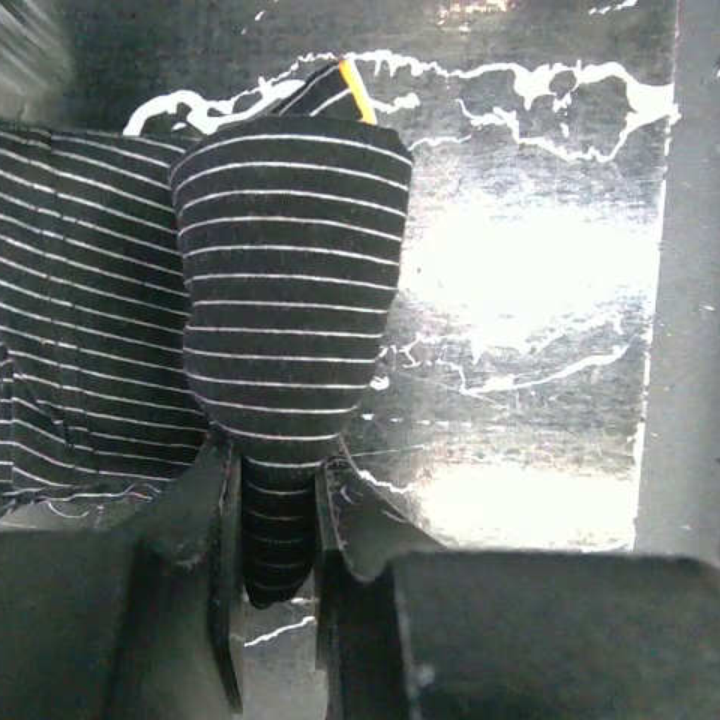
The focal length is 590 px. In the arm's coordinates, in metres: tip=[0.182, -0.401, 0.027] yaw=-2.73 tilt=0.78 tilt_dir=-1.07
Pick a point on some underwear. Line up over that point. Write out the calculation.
Underwear: at (261, 287)
Going straight down, the gripper lands at: (285, 441)
Offset right in the image ≈ 0.000 m
Offset up in the image ≈ 0.037 m
Image right, in the arm's axes = (cos(yaw), sin(yaw)) = (cos(-2.73), sin(-2.73)) = (-0.916, -0.400)
Image up, in the arm's axes = (-sin(yaw), cos(yaw)) = (0.400, -0.916)
Move = offset right × image right + offset up × image up = 0.000 × (-0.916, -0.400) + 0.037 × (0.400, -0.916) = (0.015, -0.034) m
Target = tip + move = (0.182, -0.401) + (0.015, -0.034) = (0.197, -0.435) m
Distance to move = √(0.015² + (-0.034)²) = 0.037 m
Lined up already (within 0.02 m)? 0.037 ≥ 0.02, so no
